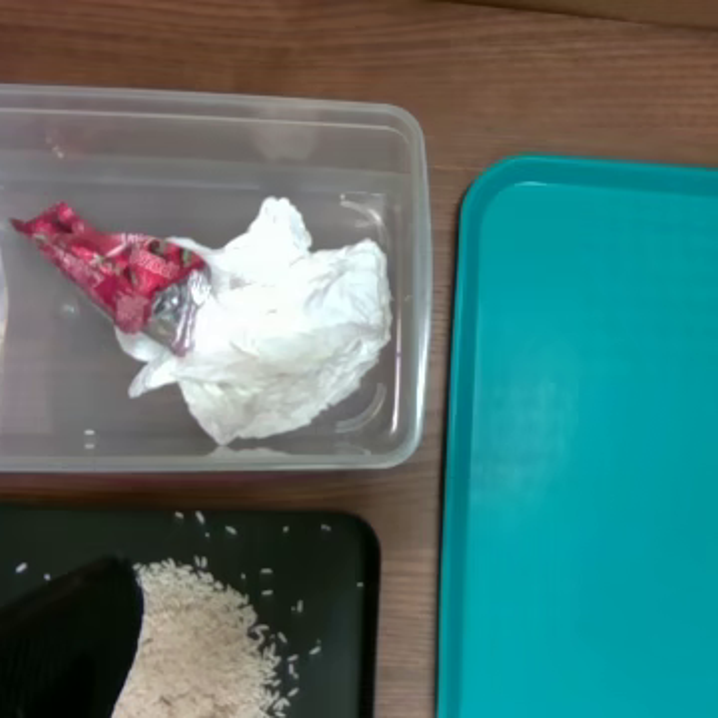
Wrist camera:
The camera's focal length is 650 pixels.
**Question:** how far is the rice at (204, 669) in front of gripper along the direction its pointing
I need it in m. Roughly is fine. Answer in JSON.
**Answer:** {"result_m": 0.19}

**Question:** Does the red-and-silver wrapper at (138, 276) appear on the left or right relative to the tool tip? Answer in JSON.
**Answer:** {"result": "left"}

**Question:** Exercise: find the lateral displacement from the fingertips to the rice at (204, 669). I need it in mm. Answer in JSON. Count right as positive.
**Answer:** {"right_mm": -149}

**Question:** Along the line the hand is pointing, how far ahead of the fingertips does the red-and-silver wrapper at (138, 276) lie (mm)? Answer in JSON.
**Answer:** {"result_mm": 270}

